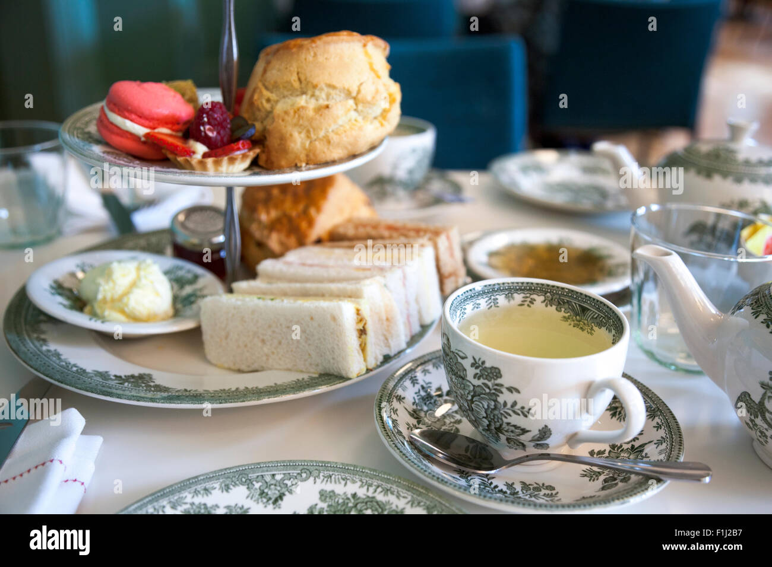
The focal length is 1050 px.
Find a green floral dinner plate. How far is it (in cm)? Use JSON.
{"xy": [293, 490], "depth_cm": 48.1}
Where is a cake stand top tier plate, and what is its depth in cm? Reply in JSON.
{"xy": [166, 171], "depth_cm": 54.0}
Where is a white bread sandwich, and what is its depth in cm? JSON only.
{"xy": [364, 264], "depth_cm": 61.4}
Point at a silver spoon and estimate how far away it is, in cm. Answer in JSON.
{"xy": [494, 461], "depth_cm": 50.5}
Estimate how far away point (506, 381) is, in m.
0.480
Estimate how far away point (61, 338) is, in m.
0.599
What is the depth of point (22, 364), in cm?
58.6
